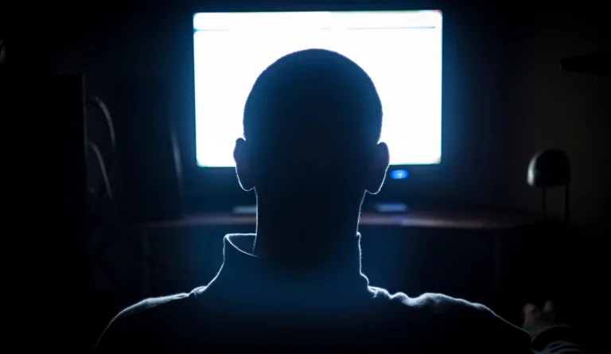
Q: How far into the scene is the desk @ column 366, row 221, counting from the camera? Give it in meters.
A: around 1.865 meters
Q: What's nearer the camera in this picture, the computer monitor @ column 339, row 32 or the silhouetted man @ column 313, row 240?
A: the silhouetted man
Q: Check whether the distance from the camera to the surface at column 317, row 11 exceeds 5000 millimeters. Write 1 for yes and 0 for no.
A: 0
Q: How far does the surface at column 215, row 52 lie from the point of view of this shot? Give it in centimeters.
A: around 203.0 centimeters
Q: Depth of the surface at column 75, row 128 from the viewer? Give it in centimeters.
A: around 153.4 centimeters
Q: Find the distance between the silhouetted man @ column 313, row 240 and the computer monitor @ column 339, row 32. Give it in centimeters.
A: around 90.1 centimeters
